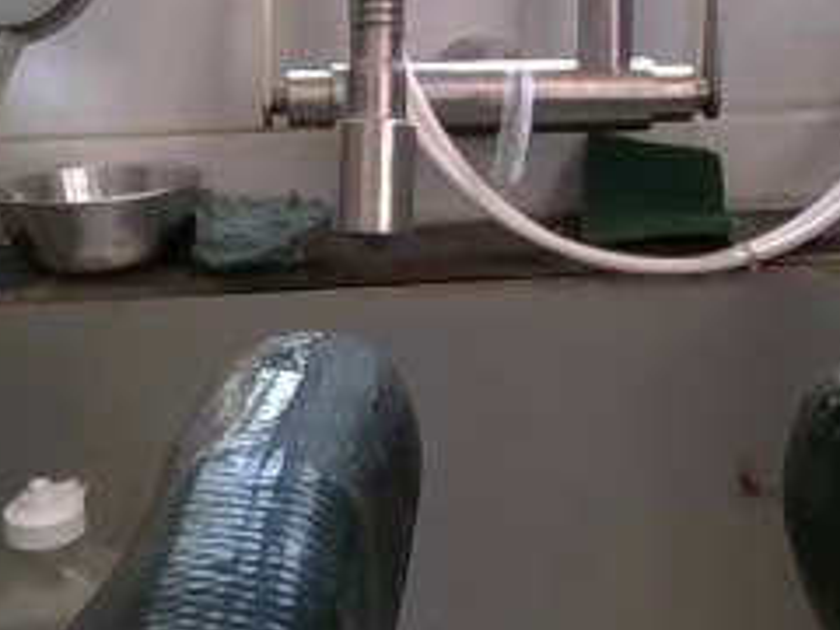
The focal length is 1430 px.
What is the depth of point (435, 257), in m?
0.586
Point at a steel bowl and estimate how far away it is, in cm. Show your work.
Location: (78, 222)
Edge pixels: (1, 218), (190, 218)
Apparent size = 190 − 1 = 189 px
Actual size ≈ 7.3 cm
Distance = focal length × actual size / apparent size = 1430 × 7.3 / 189 = 55.2 cm
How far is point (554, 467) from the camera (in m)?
0.605
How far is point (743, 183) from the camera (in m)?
0.641
